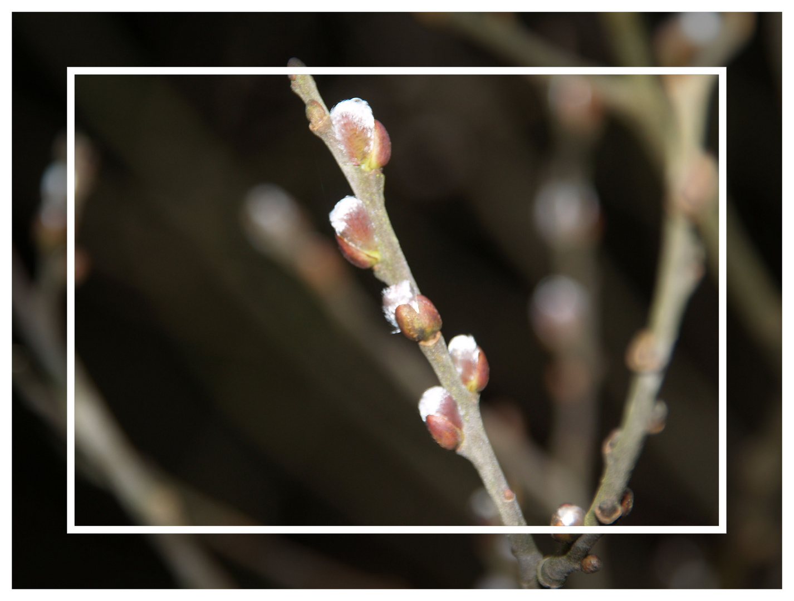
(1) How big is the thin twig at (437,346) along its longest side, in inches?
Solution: Best guess, 2.9 inches.
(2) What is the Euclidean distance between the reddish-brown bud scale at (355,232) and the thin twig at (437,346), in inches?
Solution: Best guess: 0.7 inches.
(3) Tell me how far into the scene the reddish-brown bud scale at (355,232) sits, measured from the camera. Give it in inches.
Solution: I'd estimate 4.2 inches.
